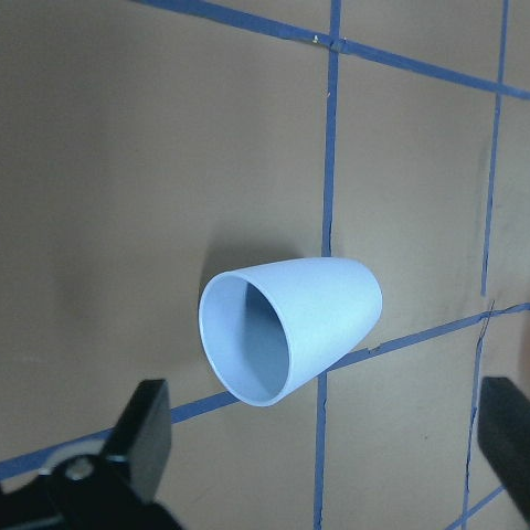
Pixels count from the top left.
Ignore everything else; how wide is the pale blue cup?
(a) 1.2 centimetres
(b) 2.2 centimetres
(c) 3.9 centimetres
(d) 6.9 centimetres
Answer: d
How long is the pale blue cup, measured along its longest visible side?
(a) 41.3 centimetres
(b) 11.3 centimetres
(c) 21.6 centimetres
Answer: b
